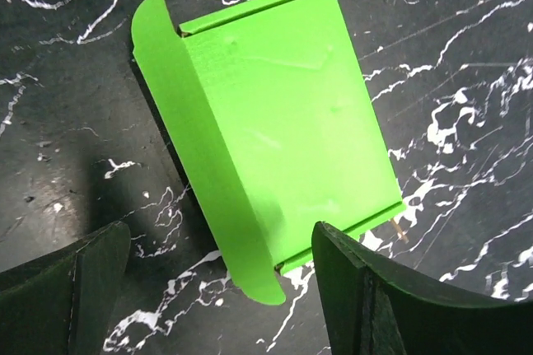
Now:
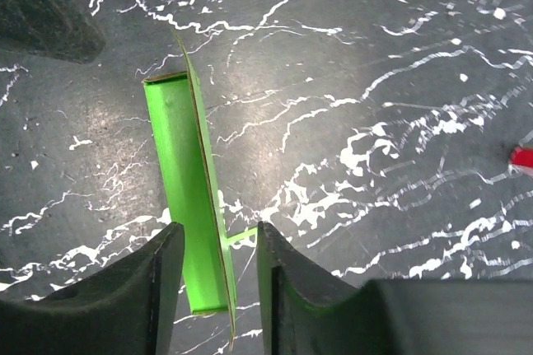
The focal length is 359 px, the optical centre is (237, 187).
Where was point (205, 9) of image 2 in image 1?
out of view
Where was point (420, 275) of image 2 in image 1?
[531, 259]
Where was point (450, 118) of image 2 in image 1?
[526, 73]
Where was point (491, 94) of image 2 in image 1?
out of view
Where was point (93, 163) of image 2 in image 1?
[139, 192]
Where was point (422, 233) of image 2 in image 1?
[523, 209]
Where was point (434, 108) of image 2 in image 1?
[509, 64]
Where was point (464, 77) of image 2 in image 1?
[530, 27]
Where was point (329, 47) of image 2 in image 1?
[395, 9]
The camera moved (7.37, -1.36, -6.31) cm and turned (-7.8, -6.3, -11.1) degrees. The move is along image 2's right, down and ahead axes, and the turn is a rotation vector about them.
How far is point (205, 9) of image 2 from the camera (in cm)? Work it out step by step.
Same point in image 1: out of view, so can't triangulate
Estimated depth ≈ 23.3 cm
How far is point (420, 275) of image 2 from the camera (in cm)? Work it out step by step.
Same point in image 1: (531, 259)
Lens distortion: small
Without the rotation = (531, 259) rotated by (7.8, 6.3, 11.1) degrees = (576, 277)
Parallax in x = 576 - 420 = 156 px
Pixels from centre = 576 - 237 = 339 px
Depth = (focal length × move right - pixels from centre × move ahead) / parallax = (359 × 7.37 - 339 × (-6.31)) / 156 = (2645.83 - (-2139.09)) / 156 = 4784.92 / 156 = 30.7 cm
